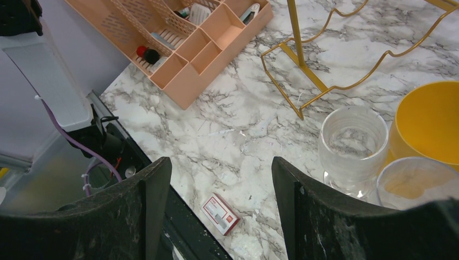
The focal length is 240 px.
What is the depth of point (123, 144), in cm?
57.6
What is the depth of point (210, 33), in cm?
56.0
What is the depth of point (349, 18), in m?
0.494
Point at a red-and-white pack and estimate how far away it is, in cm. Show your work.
Pixel: (215, 208)
Edge pixels: (207, 199), (232, 227)
Size in pixels = √((232 - 207)² + (227 - 199)²) = 38 px
Actual size ≈ 6.7 cm
Depth = focal length × actual size / size in pixels = 240 × 6.7 / 38 = 42.3 cm
